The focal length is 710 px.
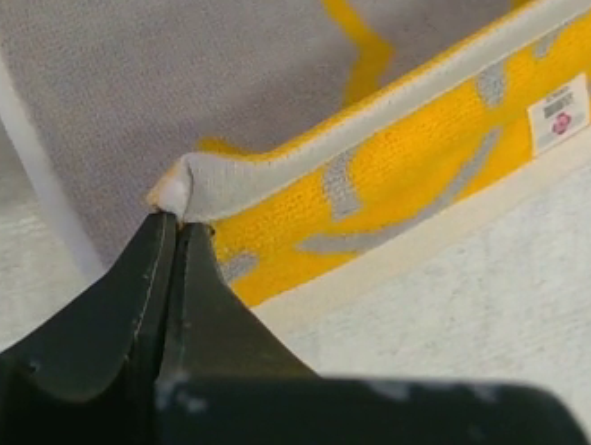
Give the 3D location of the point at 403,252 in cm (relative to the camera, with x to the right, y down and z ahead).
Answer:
(4.0, 1.0, 27.4)

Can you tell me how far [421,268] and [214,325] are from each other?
200 mm

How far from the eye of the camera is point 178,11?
0.650ft

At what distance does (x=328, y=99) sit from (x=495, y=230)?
0.10 meters

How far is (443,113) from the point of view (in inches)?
6.91

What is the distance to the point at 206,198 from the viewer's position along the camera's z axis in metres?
0.14

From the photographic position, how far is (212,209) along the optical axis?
0.482 feet

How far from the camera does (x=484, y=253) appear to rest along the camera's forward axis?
29.5 centimetres

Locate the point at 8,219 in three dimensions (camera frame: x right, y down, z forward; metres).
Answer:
(-0.083, -0.001, 0.196)

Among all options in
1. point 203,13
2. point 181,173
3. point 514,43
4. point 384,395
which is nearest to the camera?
point 384,395

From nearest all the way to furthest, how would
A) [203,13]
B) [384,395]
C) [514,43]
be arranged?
1. [384,395]
2. [514,43]
3. [203,13]

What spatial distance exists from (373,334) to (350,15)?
12.3 cm

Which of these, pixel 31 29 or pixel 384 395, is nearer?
pixel 384 395

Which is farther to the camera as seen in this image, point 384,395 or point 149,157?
point 149,157

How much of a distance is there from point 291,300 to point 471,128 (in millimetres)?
98

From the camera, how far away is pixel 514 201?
0.29 m

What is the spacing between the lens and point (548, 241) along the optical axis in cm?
31.2

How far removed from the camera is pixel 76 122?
0.639ft

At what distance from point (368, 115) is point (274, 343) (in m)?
0.09

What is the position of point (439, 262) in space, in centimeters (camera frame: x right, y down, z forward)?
(5.5, 1.5, 28.5)

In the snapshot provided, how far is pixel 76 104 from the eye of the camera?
0.19 meters

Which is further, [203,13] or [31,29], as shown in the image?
[203,13]

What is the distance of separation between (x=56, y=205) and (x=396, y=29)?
0.400 ft
